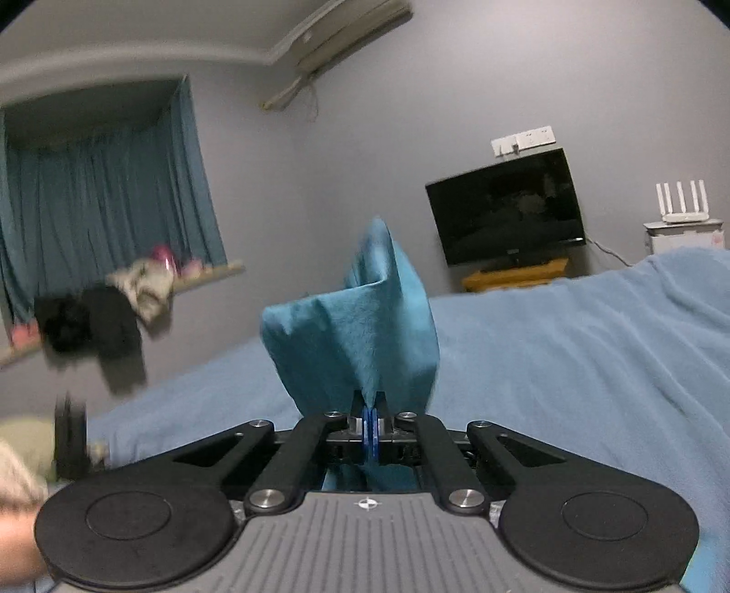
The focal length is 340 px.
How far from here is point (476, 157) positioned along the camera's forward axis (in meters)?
1.648

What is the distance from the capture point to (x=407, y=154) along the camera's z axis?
1896mm

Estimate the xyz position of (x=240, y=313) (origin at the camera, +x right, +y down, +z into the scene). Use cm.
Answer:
(-86.8, -3.2, 213.6)

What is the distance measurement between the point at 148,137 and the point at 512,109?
2396 mm

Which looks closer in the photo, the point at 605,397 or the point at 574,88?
the point at 605,397

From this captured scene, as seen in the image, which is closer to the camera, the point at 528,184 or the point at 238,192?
the point at 528,184

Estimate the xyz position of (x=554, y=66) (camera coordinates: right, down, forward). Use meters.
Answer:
(0.935, -1.285, 1.190)

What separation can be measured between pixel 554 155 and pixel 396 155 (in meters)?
0.998

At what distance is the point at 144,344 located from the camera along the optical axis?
1685 mm

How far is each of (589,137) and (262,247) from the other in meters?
2.138

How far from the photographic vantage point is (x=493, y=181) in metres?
1.475

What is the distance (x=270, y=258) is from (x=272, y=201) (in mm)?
440

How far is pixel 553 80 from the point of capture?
123.1 centimetres

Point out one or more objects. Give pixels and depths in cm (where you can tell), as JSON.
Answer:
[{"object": "sill", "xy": [207, 278], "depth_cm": 199.8}, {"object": "teal garment", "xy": [361, 338]}, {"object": "bed", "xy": [570, 365], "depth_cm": 41.6}]

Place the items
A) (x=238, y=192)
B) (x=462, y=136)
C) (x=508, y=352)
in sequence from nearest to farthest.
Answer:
(x=508, y=352), (x=462, y=136), (x=238, y=192)

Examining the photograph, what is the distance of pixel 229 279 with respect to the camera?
2.103m

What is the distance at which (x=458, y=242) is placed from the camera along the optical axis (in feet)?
5.578

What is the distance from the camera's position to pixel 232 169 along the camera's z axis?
213.8cm
